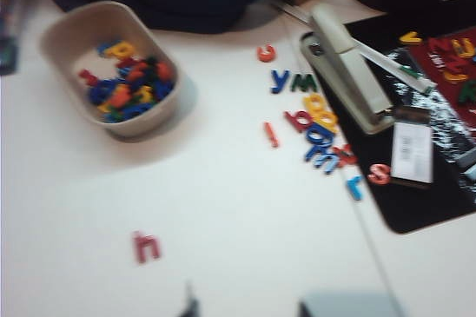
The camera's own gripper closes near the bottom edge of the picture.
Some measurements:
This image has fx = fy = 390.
For alignment with the stapler, would you move the gripper left or right? Answer in a sentence.
That's right.

Robot, how far forward along the gripper's axis is the stapler from your fingertips? Tell me briefly.
Looks like 374mm.

